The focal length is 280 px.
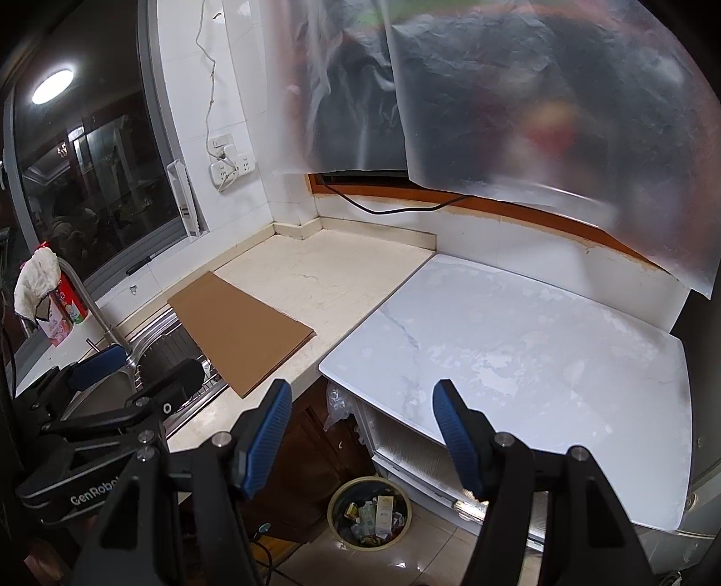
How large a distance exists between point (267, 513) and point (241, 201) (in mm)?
866

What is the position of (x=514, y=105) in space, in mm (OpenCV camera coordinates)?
(228, -286, 297)

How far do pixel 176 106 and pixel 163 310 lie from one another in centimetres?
58.6

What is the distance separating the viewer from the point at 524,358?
0.35 metres

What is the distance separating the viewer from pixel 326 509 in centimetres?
65.6

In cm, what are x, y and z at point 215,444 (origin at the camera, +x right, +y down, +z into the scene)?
(-4.5, 4.6, 6.8)

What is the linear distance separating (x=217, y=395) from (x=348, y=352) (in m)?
0.23

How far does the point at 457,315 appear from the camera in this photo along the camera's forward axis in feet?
1.46

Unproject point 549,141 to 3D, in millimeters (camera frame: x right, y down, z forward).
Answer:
(282, -234, 300)

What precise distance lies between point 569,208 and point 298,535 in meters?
1.03

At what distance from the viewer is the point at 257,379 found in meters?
0.39

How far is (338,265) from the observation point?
643 mm

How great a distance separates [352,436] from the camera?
62.0cm

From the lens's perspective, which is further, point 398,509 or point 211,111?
point 398,509

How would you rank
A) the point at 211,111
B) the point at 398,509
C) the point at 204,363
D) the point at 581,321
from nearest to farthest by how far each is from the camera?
the point at 581,321, the point at 204,363, the point at 211,111, the point at 398,509

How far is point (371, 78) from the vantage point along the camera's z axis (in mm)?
427

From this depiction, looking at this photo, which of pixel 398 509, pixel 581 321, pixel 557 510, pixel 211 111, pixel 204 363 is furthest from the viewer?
pixel 398 509

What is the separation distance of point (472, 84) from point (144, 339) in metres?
0.88

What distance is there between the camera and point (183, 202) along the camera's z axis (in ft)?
2.23

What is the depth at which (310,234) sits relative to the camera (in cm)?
82.9

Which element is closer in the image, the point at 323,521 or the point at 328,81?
the point at 328,81

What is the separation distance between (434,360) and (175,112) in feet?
2.88

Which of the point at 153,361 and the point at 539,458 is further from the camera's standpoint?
the point at 153,361
